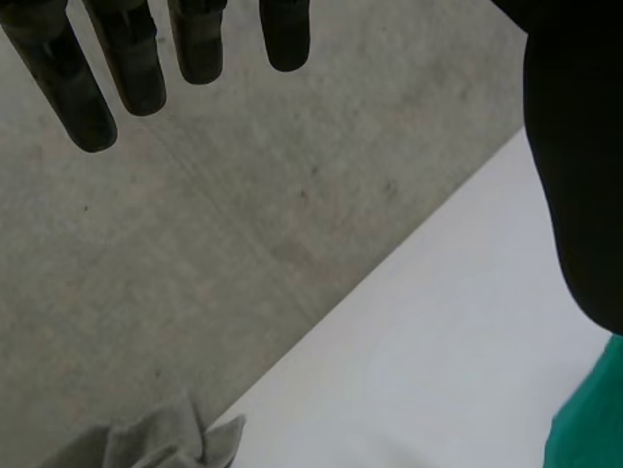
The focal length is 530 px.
Q: How far back from the lens is the spot at [293, 152], in centimetres? Leave out the unit.
A: 75.4
Q: Is it the case that the spot at [443, 73] lies farther from the camera than the spot at [492, 295]?
A: yes
Q: If I'm looking through this camera, how far away is the spot at [114, 102], in centimetres? Leave out the unit.
A: 67.1
Q: Which one is closer to the lens, the spot at [29, 424] or the spot at [415, 61], in this image?
A: spot at [29, 424]
Q: Where along the depth axis is the spot at [316, 57], counting from the camera, in centimetres? Leave out the unit.
A: 77.1
